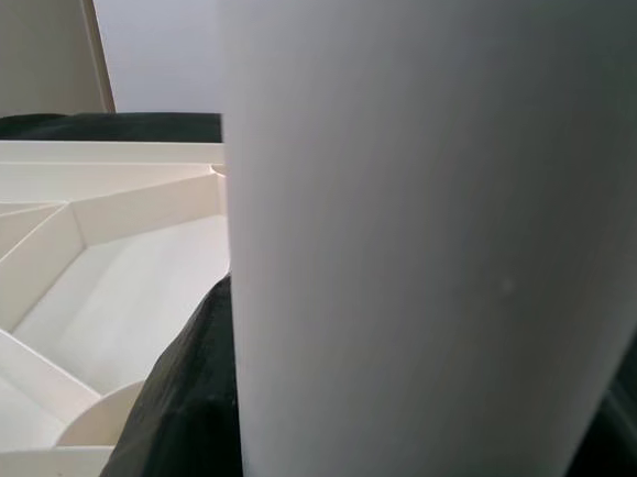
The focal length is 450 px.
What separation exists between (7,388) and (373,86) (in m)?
0.311

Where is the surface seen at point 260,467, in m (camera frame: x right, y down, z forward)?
(-0.008, 0.031, 0.062)

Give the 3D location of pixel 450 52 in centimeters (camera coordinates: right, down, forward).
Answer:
(1.2, -1.7, 4.1)

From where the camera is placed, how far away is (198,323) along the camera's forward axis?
0.242ft

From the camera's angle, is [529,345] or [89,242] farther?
[89,242]

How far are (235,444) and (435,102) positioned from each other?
0.051m

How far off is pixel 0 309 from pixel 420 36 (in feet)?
1.119

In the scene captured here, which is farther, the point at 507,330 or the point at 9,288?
the point at 9,288

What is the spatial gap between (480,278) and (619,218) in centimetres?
1.6

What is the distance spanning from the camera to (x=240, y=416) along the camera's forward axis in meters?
0.061

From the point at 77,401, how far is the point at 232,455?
204 mm

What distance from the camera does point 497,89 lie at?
1.63 inches

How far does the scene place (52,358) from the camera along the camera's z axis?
282 mm

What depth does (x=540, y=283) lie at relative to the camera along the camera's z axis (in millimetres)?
49

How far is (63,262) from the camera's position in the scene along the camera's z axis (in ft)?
1.174

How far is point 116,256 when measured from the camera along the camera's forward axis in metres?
0.376

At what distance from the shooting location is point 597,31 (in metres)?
0.039

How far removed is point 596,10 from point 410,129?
0.062 feet

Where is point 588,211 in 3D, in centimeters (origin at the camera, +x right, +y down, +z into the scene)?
(2.8, -0.3, 4.6)

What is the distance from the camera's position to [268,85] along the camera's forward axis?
0.156ft

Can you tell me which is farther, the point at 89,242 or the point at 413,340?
the point at 89,242
